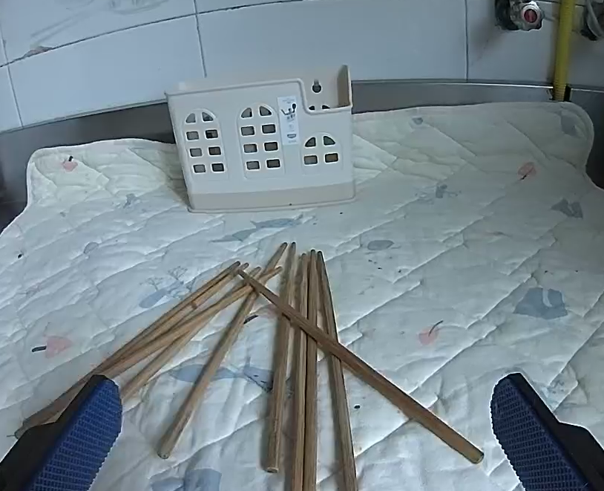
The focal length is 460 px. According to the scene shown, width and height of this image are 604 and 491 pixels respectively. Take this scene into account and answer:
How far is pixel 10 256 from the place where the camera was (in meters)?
0.473

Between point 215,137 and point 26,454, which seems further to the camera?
point 215,137

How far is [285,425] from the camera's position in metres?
0.253

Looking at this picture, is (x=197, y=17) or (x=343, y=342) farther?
(x=197, y=17)

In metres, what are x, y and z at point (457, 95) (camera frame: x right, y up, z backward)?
(0.187, 0.180, -0.506)

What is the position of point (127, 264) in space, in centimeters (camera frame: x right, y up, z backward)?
(-17.3, -1.8, -42.9)

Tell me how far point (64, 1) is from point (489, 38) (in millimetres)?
565

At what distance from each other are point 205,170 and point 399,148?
0.755 feet

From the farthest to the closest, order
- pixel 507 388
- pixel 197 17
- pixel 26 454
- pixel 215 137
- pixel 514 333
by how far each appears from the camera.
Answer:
pixel 197 17, pixel 215 137, pixel 514 333, pixel 507 388, pixel 26 454

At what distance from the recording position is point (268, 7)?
0.500m

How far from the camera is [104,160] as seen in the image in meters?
0.587

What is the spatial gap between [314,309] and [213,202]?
22.2 centimetres

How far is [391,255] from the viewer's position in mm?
399

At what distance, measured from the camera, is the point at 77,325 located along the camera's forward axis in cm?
35.1

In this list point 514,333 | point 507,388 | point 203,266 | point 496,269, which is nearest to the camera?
point 507,388

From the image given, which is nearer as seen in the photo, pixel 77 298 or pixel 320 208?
pixel 77 298

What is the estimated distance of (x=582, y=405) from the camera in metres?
0.228

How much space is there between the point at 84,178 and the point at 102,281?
26.1 centimetres

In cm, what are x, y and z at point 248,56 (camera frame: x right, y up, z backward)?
(-6.7, 23.7, -53.5)

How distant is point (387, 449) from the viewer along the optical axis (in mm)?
231

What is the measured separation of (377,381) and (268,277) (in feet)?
0.486

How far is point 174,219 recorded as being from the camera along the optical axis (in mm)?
506

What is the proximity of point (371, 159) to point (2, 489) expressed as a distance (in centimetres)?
52.8
